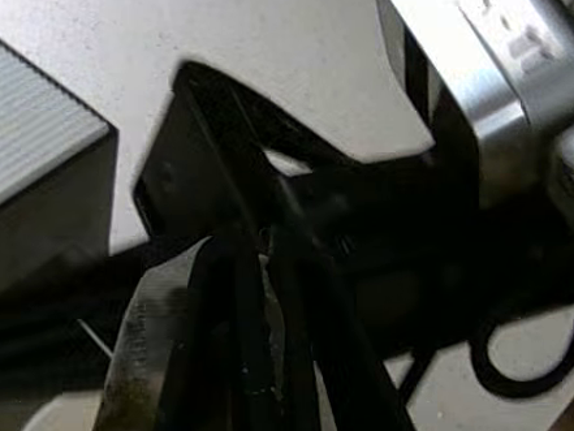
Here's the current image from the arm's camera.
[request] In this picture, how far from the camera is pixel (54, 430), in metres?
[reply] 0.353 m, roughly.
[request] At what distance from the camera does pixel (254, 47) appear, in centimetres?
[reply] Pixel (254, 47) sits about 68.0 cm away.
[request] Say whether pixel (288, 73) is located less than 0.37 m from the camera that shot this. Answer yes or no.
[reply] No.
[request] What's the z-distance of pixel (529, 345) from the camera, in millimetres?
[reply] Pixel (529, 345) sits about 549 mm away.
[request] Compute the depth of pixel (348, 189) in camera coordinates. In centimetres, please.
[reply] Estimated at 22.4 cm.
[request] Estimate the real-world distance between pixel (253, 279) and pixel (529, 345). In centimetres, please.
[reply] The distance is about 45.9 cm.
